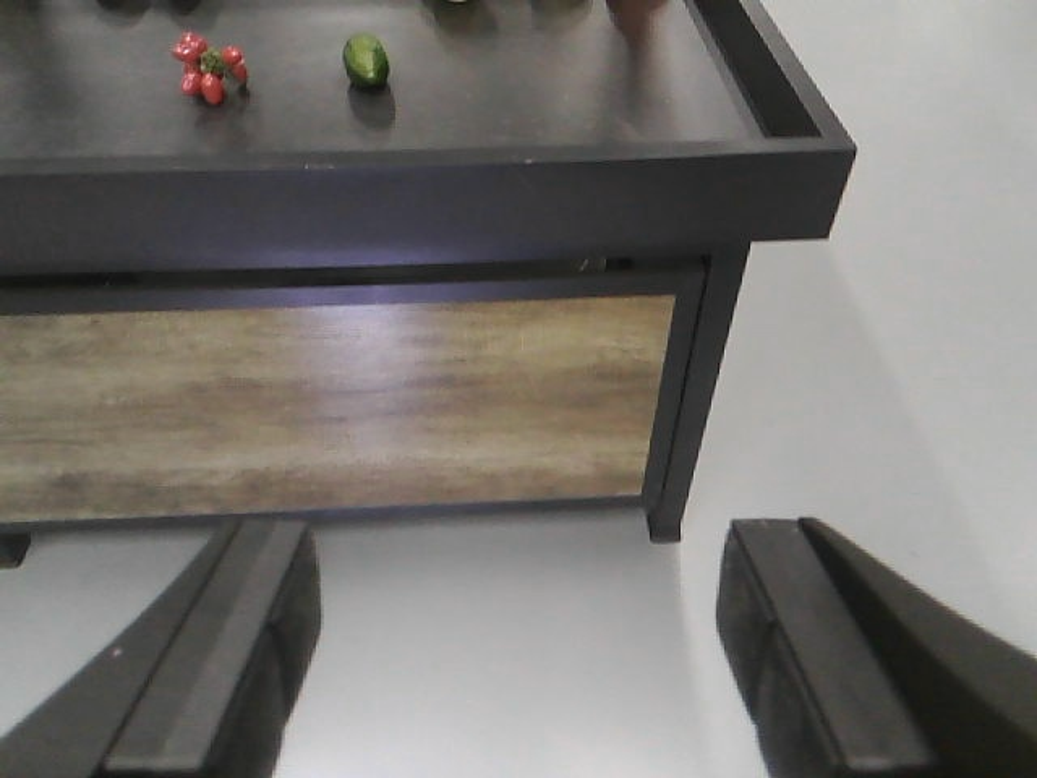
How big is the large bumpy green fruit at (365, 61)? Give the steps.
Real size ≈ 6.4 cm
Endpoints: (357, 34), (374, 87)
Size in the image = √((374 - 357)² + (87 - 34)²) = 56 px
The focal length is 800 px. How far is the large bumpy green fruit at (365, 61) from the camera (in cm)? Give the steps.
Distance = focal length × real size / size in the image = 800 × 6.4 / 56 = 91.4 cm
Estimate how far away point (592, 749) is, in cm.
104.0
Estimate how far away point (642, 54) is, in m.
0.997
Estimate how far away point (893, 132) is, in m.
2.170
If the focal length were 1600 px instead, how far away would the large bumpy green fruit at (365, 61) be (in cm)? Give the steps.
Distance = focal length × real size / size in the image = 1600 × 6.4 / 56 = 182.9 cm
